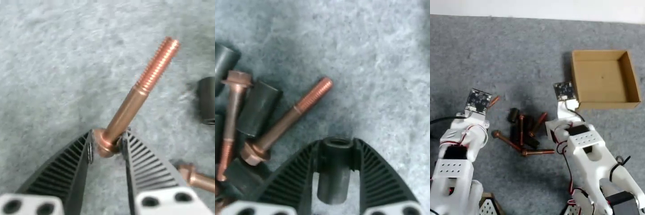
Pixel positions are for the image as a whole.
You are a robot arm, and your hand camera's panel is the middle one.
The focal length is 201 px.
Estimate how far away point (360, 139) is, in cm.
12.0
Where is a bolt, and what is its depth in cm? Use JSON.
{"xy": [289, 119], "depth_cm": 12.9}
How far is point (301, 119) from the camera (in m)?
0.14
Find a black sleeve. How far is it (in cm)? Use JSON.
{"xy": [334, 172], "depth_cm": 11.1}
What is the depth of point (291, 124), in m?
0.13
